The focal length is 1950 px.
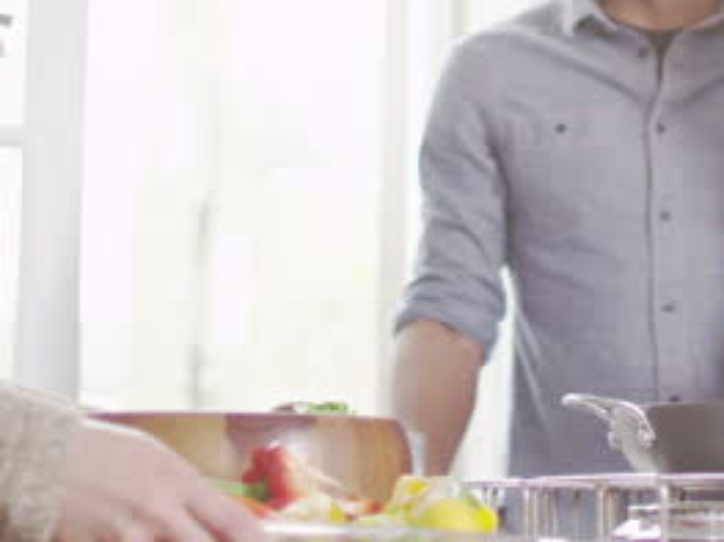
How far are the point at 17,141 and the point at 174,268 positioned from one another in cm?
27

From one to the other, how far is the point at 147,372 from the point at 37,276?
20 centimetres

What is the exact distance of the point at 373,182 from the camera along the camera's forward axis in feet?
9.05

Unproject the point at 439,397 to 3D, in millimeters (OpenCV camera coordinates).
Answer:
(96, 156, 2432)

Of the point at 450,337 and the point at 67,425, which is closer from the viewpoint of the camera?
the point at 67,425

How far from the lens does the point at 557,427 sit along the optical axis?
2.38 meters

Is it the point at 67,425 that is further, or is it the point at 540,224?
the point at 540,224

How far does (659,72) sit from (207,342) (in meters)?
0.72

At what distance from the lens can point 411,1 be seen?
279cm

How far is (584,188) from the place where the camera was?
7.76 feet

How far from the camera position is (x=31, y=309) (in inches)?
101

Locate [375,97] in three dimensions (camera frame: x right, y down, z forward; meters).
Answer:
(0.02, -0.25, 2.78)

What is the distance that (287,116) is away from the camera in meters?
2.74

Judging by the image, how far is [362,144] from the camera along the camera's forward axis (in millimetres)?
2764

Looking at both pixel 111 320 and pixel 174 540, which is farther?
pixel 111 320

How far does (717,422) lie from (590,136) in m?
1.47

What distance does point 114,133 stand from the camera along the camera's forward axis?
2.64 meters

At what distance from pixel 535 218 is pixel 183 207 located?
528 millimetres

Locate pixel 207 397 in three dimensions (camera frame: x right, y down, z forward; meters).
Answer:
(-0.20, 0.17, 2.66)

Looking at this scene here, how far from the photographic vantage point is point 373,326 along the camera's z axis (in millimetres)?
2725

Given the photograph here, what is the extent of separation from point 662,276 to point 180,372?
69 cm
